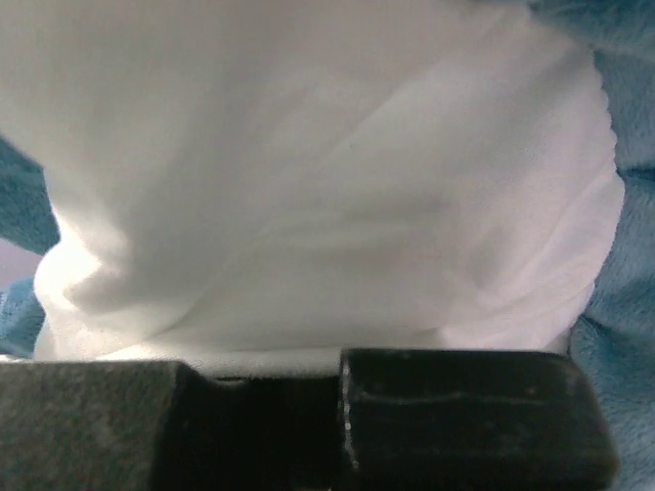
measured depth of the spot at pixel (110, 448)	1.3 in
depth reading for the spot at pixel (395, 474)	1.3 in
